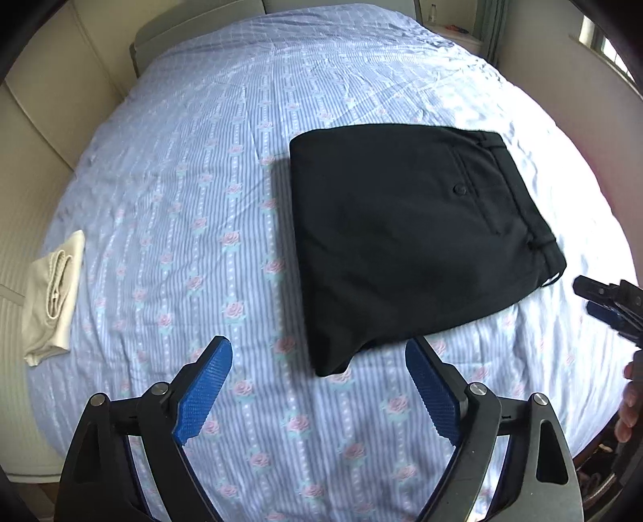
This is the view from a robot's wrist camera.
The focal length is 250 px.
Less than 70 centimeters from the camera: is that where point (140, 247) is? Yes.
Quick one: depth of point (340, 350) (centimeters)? 20.3
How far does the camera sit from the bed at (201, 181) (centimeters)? 33.9
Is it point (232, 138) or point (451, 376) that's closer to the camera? point (451, 376)
